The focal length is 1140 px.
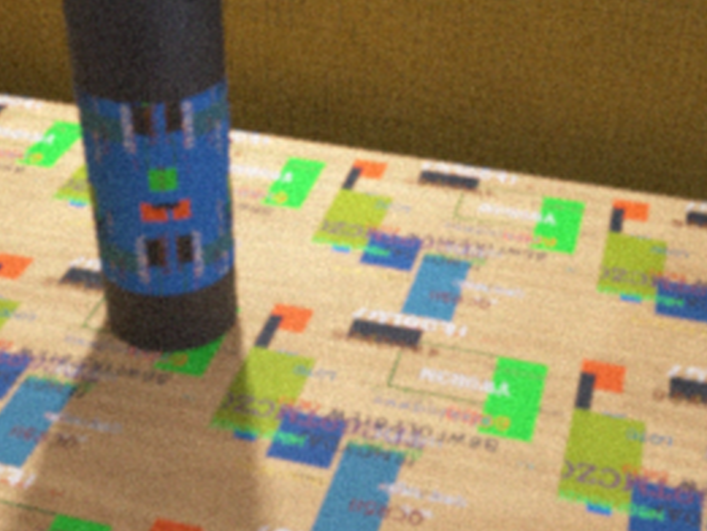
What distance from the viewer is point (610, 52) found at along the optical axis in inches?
31.47

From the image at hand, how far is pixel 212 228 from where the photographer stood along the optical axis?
23.83 inches

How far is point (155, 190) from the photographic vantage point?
0.576 metres

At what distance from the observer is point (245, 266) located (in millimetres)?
706

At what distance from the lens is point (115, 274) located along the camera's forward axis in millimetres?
615

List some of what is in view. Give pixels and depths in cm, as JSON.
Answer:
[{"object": "bottle", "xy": [150, 77], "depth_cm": 54.3}]

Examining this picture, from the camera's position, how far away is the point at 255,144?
2.735ft

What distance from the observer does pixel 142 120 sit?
1.820ft
